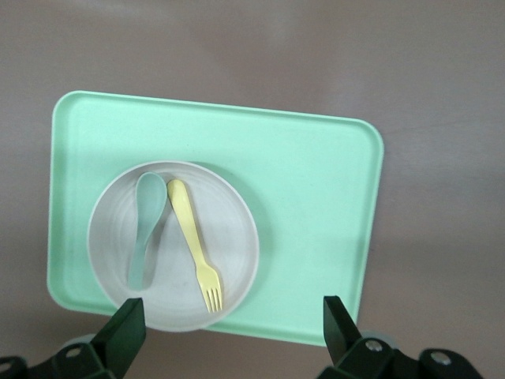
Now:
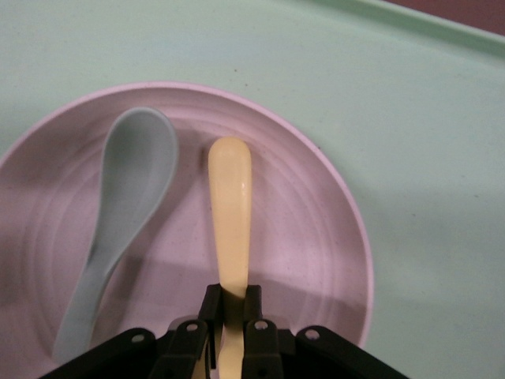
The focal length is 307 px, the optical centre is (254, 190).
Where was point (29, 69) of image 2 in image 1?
[98, 159]
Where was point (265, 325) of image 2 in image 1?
on the gripper
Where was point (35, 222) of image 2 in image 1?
[111, 226]
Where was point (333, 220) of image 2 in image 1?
[240, 206]
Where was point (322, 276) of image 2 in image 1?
[243, 233]
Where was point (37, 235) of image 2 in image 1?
[113, 232]
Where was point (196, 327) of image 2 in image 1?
on the gripper
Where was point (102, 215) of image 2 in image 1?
[139, 219]
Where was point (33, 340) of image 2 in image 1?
[118, 280]
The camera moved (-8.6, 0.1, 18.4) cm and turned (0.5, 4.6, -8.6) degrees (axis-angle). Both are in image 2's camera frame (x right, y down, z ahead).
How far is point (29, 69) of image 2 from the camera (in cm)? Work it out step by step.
Match in image 1: (98, 159)
Lens distortion: small
Without the rotation = (98, 159) rotated by (-0.5, -4.6, 8.6) degrees = (73, 134)
Parallax in y = 134 - 69 = 65 px
Pixels from centre = 134 - 190 = -56 px
Depth = (focal length · move down - pixels from centre · move ahead) / parallax = (307 · 0.1 - (-56) · 18.4) / 65 = (30.7 - (-1030.4)) / 65 = 1061.1 / 65 = 16.3 cm
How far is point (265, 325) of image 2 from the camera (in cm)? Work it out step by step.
Match in image 1: it moves with the camera, so can't triangulate
Estimated depth ≈ 11.7 cm
